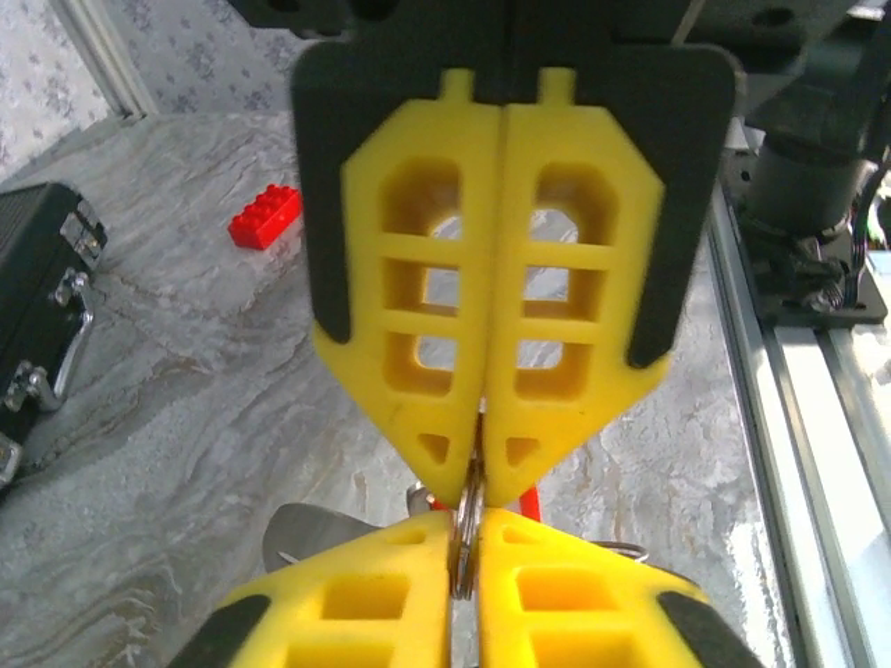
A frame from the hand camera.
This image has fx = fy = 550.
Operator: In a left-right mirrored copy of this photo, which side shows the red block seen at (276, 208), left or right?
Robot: Right
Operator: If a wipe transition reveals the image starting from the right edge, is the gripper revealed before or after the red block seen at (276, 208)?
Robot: Before
